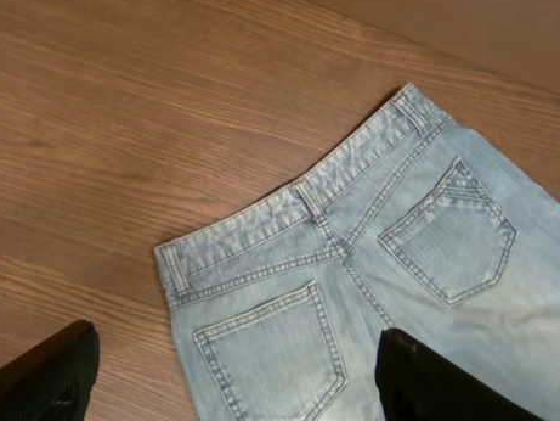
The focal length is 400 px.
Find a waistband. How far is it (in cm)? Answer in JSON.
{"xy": [197, 251], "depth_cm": 40.8}
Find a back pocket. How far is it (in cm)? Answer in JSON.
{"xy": [270, 353], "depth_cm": 40.2}
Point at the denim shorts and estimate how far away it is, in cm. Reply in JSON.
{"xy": [416, 240], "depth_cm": 43.1}
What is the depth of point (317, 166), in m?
0.431
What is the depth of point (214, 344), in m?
0.398
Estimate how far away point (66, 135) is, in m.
0.410
